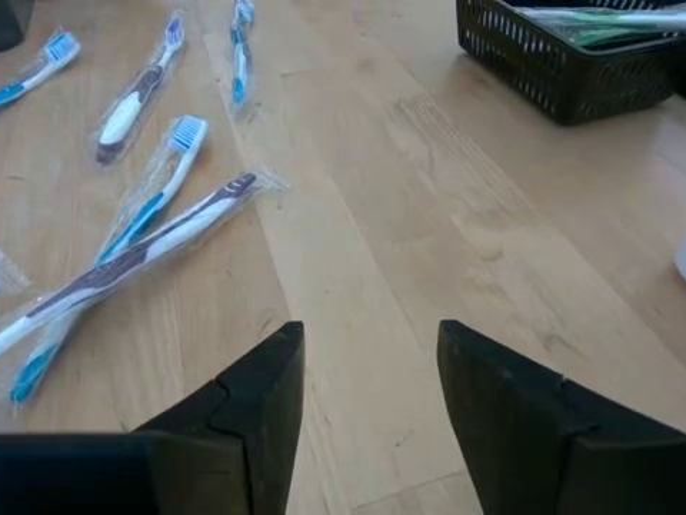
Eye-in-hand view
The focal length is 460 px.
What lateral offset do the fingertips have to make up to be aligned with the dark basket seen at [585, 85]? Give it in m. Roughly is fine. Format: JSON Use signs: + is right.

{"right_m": 0.14}

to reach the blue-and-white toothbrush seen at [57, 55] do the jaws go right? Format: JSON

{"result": false}

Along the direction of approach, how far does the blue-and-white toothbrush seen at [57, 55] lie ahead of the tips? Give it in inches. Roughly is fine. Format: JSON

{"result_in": 12}

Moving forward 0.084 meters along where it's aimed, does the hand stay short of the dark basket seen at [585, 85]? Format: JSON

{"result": true}

